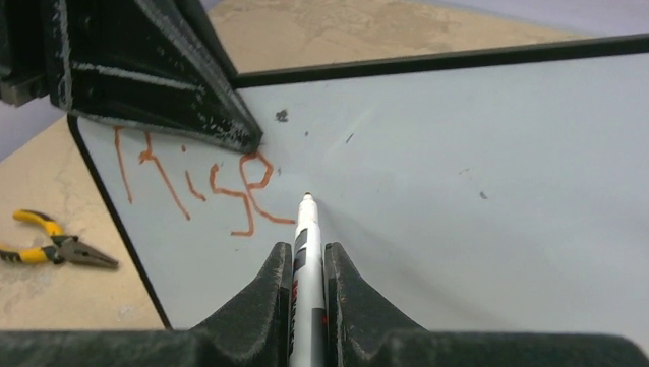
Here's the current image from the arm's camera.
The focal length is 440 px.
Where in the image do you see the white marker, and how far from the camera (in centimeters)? [306, 235], 15.8 centimetres
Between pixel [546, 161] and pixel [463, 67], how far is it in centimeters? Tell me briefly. Just about 4.9 centimetres.
